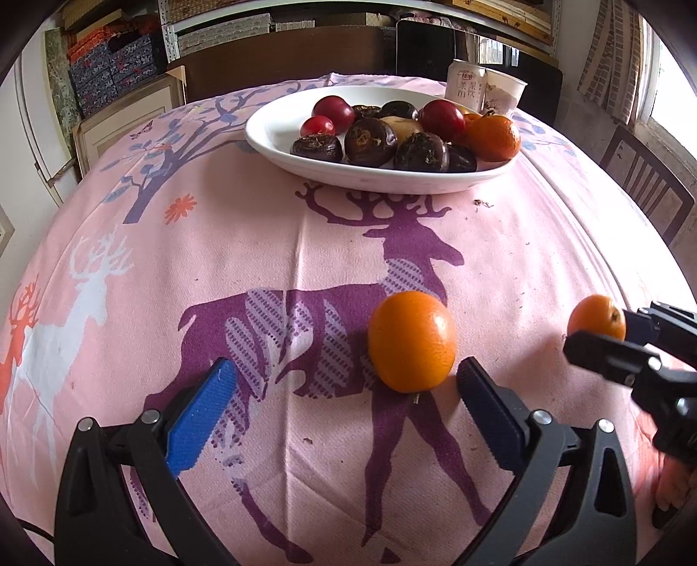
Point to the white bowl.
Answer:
(279,144)

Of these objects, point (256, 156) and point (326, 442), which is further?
point (256, 156)

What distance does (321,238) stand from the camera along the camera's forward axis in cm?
15.9

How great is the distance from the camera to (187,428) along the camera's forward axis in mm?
66

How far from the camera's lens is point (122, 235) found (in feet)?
0.553

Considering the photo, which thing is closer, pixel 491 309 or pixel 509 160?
pixel 491 309

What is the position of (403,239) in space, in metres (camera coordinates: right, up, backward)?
(0.035, 0.029, -0.159)

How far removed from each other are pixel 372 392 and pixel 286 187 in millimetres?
156

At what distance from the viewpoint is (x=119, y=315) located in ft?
0.414

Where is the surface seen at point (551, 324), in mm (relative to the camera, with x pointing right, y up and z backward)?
(122, -22, -123)

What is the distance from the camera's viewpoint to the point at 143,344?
11.7cm

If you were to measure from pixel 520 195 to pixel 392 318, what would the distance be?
0.199 meters

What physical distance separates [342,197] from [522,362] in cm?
15.5

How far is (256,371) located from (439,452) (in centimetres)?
8.8

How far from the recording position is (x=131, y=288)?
0.139 m

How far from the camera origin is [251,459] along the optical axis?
8.9cm

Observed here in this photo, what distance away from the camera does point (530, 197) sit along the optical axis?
0.196 meters
